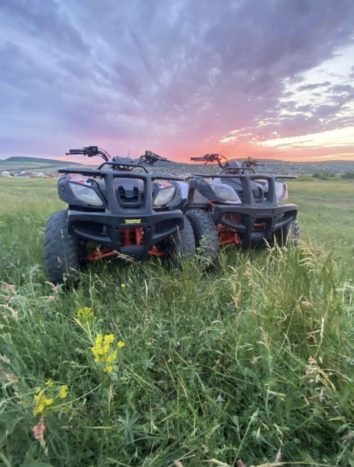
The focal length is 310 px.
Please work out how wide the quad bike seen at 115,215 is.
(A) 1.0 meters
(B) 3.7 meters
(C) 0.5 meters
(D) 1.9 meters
A
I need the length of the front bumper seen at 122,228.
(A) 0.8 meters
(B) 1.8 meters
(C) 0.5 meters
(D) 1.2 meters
A
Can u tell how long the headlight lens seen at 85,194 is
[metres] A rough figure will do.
0.3 meters
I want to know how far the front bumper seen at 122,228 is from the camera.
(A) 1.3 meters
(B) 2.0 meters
B
